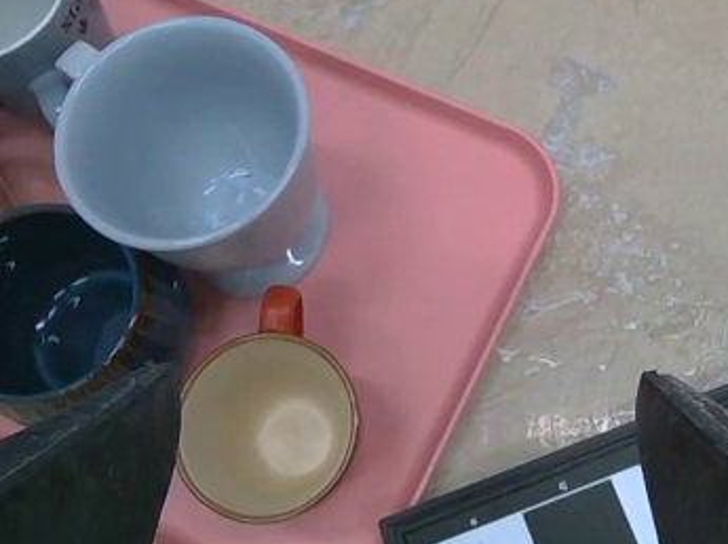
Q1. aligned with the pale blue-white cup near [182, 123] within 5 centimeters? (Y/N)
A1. N

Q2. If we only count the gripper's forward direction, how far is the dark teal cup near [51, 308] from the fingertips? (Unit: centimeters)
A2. 13.2 centimeters

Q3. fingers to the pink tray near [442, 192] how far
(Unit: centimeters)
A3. 22.1 centimeters

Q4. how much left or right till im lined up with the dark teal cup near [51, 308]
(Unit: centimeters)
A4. 16.0 centimeters to the left

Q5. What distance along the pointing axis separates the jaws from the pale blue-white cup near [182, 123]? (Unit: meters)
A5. 0.167 meters

